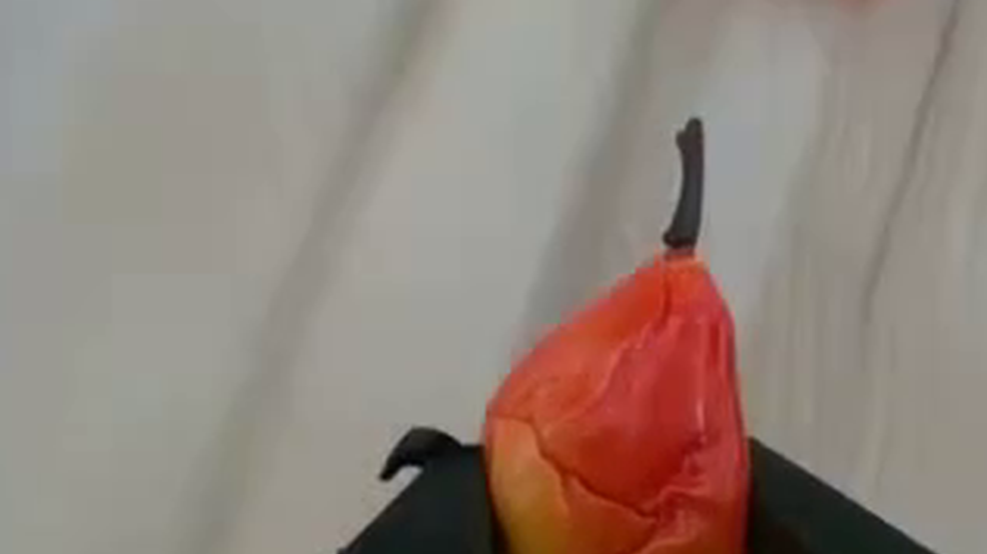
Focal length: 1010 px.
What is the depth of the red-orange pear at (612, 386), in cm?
9.6
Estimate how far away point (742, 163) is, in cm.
21.9
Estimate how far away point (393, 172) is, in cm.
20.3
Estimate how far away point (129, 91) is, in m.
0.19
